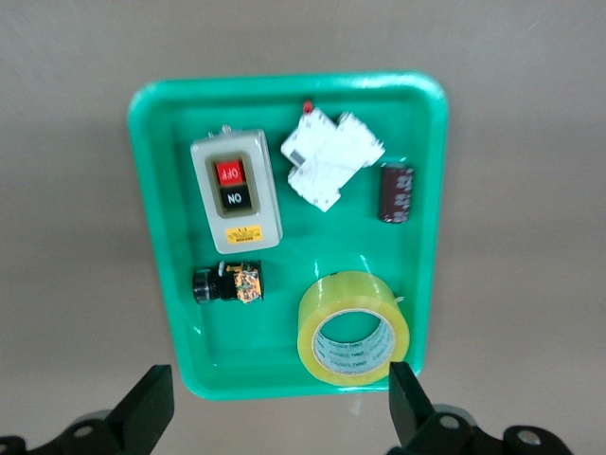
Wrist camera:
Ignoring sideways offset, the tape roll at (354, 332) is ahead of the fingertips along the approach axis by 25 centimeters.
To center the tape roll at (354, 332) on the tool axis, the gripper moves 6 centimeters right and 7 centimeters down.
